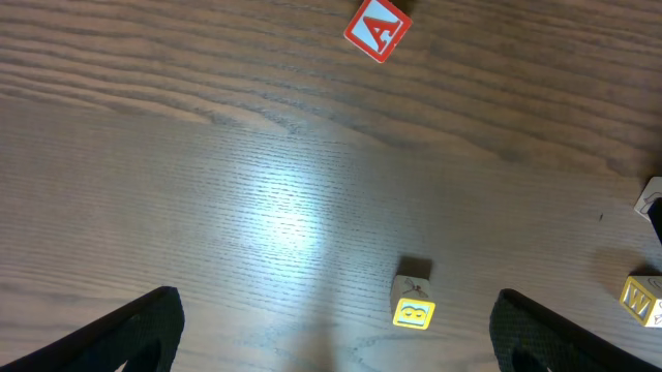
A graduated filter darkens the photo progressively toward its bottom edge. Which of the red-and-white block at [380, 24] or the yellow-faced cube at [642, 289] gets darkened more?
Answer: The yellow-faced cube.
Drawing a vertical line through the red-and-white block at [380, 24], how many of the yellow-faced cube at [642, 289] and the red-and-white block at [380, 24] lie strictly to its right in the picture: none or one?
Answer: One.
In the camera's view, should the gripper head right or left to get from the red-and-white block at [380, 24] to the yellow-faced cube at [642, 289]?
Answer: Right.
